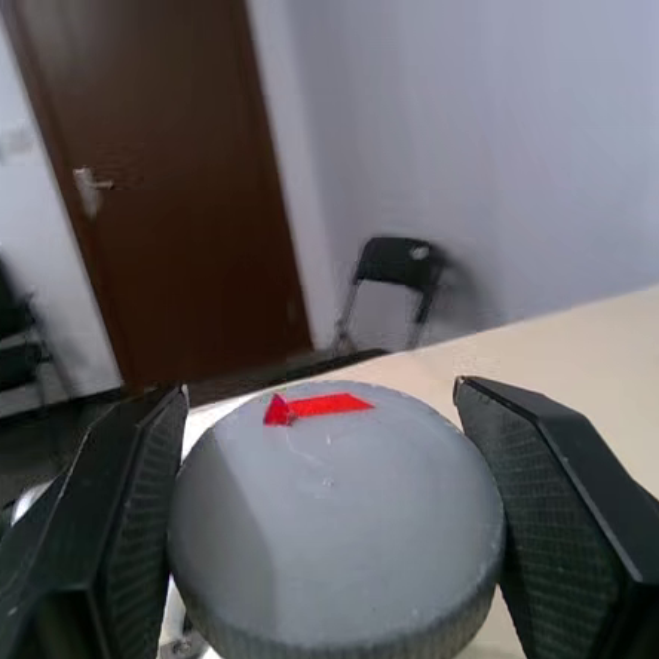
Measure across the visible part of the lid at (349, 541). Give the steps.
Physical span ≈ 4.3 cm
Endpoints: (171, 519), (501, 560)
Span in the image = √((501 - 171)² + (560 - 519)²) = 333 px
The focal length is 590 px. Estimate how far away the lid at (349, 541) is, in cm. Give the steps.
Depth = focal length × physical span / span in the image = 590 × 4.3 / 333 = 7.6 cm
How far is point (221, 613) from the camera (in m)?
0.07
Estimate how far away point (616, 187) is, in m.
0.84
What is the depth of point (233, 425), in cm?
9.3
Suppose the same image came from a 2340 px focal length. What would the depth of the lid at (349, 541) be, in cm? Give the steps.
Depth = focal length × physical span / span in the image = 2340 × 4.3 / 333 = 30.2 cm
